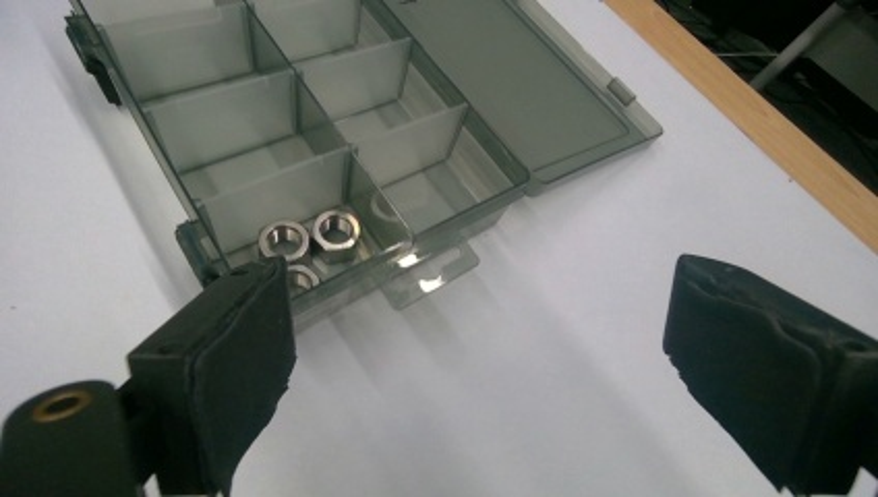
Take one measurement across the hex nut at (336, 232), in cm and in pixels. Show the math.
Actual span ≈ 2.4 cm
Edges: (336, 210), (336, 261)
Span in the image = 261 - 210 = 51 px
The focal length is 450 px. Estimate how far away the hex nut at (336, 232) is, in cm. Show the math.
Depth = focal length * actual span / span in the image = 450 * 2.4 / 51 = 21.2 cm
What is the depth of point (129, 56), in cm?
19.7
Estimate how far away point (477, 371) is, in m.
0.197
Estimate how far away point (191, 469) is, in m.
0.060
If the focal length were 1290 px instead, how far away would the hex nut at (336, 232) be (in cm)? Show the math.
Depth = focal length * actual span / span in the image = 1290 * 2.4 / 51 = 60.7 cm
